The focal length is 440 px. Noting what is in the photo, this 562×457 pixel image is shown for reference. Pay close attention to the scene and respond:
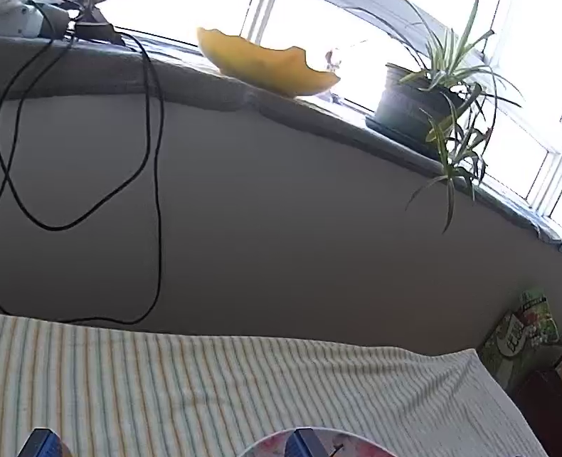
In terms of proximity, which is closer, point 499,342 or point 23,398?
point 23,398

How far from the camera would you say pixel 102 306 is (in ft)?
1.682

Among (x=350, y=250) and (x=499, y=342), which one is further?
(x=499, y=342)

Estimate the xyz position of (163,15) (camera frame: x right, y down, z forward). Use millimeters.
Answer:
(-282, -610, 1091)

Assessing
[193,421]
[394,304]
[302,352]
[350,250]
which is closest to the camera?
[193,421]

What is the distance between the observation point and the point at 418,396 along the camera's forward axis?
0.401 meters

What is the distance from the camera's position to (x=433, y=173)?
0.618 meters

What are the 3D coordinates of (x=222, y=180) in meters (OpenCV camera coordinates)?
(-0.066, -0.056, 0.505)

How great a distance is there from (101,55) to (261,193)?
245 mm

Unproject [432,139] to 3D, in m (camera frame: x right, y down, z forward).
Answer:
(0.207, -0.126, 0.561)

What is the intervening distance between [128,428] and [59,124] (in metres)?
0.313

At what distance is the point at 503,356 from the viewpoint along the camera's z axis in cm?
84.2

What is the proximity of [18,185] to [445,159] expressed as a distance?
1.620ft

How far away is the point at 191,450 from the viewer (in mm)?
246

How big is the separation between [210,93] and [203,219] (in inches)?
6.00

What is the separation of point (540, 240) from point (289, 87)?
2.086 feet

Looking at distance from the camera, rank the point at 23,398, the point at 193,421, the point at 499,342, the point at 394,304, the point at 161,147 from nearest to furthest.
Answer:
1. the point at 23,398
2. the point at 193,421
3. the point at 161,147
4. the point at 394,304
5. the point at 499,342

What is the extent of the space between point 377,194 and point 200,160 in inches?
9.93

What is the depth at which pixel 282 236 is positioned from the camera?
57.2 cm

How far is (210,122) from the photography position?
468 mm

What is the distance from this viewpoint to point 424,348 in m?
0.818

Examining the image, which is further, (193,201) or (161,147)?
(193,201)

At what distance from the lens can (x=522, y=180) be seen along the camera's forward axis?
184.0cm
